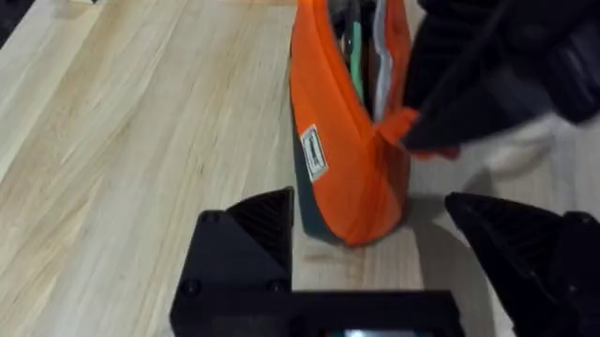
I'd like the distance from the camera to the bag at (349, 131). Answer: About 20.1cm
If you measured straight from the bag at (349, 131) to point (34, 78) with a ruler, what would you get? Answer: About 34.3cm
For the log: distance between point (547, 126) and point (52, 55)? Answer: About 48.8cm
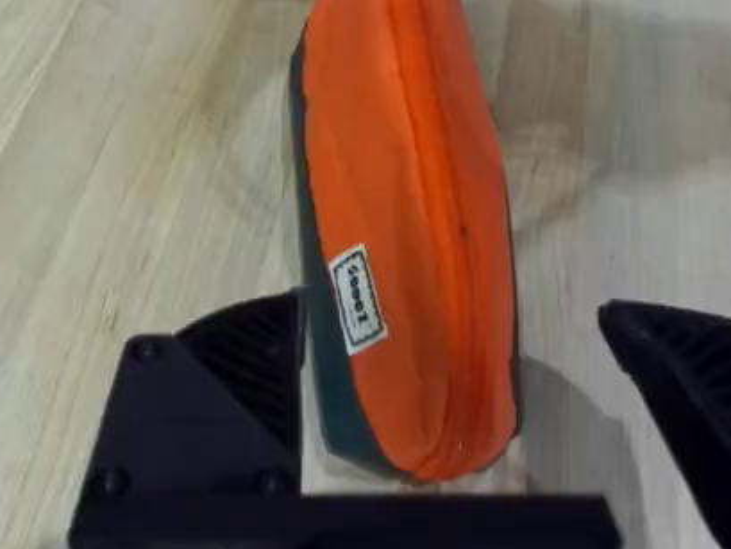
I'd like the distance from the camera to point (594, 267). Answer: About 30.8cm
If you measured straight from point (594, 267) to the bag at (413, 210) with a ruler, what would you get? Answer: About 13.0cm
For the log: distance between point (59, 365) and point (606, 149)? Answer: About 27.8cm
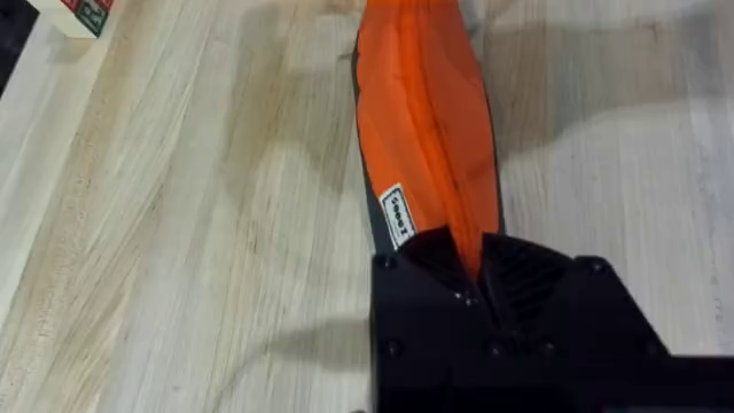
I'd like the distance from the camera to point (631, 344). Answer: About 11.5cm
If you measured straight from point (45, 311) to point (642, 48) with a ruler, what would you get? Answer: About 47.1cm
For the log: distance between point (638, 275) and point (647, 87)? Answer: About 13.7cm
